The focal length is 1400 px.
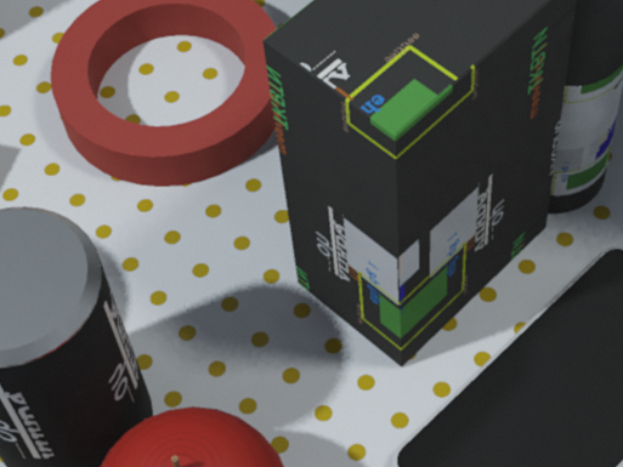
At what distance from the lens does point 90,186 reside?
26.19 inches

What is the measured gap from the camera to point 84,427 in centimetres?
53.2

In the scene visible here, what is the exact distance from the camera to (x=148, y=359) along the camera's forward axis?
61.2 centimetres

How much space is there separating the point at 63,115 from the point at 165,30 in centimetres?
8.1

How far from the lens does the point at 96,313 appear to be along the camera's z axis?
49.5cm

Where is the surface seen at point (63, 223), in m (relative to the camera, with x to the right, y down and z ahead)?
(-0.089, -0.003, 0.506)

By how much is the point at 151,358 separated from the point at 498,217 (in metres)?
0.163

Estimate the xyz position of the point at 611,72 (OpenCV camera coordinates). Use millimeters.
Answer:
(121, -65, 563)

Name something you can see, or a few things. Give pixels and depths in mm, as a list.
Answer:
- can [33,343]: 480 mm

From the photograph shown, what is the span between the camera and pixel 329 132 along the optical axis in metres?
0.499

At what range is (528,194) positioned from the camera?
0.592 meters

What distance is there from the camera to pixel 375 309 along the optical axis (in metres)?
0.579

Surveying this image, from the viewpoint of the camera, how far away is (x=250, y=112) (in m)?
0.653
